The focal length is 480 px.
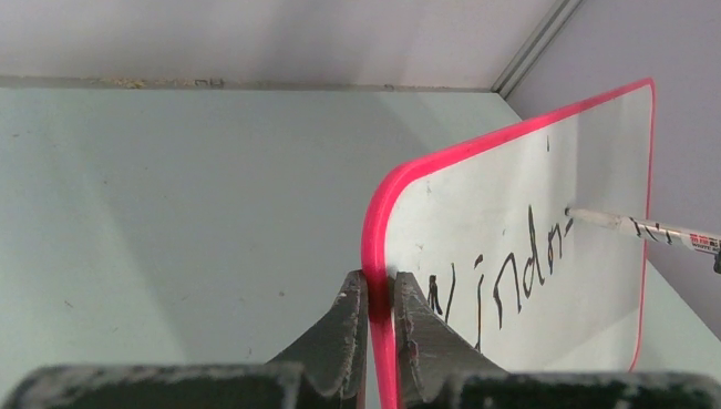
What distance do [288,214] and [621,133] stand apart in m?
0.290

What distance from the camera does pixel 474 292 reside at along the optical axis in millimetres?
185

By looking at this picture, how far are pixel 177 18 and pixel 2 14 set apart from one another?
0.136 meters

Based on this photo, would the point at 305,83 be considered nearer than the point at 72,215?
No

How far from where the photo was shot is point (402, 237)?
0.145 m

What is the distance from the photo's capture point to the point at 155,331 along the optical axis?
0.331 m

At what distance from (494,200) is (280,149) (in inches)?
14.25

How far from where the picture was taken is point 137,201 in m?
0.397

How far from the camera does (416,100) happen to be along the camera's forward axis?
710mm

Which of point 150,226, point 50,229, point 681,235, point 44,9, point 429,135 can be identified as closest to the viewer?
point 681,235

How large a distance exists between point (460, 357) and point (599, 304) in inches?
10.94

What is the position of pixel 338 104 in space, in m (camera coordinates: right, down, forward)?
(-0.027, -0.128, 0.623)

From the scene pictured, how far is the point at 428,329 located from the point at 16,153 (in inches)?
15.89

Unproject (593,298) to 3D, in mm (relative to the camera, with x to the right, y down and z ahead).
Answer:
(153, 62, 301)

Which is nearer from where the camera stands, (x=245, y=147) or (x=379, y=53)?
(x=245, y=147)

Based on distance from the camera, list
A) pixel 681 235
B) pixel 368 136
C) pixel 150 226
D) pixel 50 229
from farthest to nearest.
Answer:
pixel 368 136
pixel 150 226
pixel 50 229
pixel 681 235

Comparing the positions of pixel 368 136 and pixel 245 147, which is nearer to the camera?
pixel 245 147

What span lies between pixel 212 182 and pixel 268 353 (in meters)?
0.171

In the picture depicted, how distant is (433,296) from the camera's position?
0.162m

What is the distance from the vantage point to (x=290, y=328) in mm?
375

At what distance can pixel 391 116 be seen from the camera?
65.1 centimetres

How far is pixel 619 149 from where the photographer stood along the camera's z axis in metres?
0.294

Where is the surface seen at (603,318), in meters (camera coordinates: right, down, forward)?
(0.172, 0.081, 0.323)
